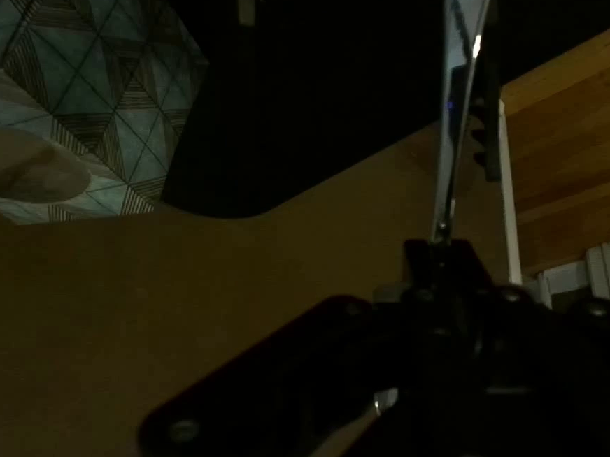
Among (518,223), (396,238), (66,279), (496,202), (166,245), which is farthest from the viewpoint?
(518,223)

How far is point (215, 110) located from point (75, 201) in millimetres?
145

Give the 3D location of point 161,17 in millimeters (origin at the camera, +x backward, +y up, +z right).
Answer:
(-322, 130, -88)

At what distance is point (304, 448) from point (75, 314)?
427mm

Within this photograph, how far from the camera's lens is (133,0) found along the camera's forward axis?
29.9cm

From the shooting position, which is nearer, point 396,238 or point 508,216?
point 396,238

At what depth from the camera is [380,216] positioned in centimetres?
80.0

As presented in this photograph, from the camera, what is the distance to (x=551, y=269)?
1865mm

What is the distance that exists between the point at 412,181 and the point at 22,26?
28.01 inches

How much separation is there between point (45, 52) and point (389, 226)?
2.058 feet

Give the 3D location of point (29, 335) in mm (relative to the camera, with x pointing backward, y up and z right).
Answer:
(-450, -89, -229)

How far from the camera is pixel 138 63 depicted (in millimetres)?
300

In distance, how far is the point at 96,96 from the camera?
0.27m

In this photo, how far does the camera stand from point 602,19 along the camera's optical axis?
292mm

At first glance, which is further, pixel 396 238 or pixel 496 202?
pixel 496 202

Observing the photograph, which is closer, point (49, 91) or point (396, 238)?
point (49, 91)

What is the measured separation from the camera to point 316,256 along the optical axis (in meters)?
0.69

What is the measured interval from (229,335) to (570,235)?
149.5cm

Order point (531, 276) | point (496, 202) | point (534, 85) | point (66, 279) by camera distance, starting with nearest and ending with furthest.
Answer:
1. point (66, 279)
2. point (496, 202)
3. point (534, 85)
4. point (531, 276)

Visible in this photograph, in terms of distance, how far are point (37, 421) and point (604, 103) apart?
52.99 inches

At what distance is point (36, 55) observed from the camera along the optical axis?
0.24m

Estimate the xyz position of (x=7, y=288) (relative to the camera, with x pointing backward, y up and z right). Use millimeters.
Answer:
(-445, -50, -245)

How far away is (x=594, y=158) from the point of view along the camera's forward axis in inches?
54.93
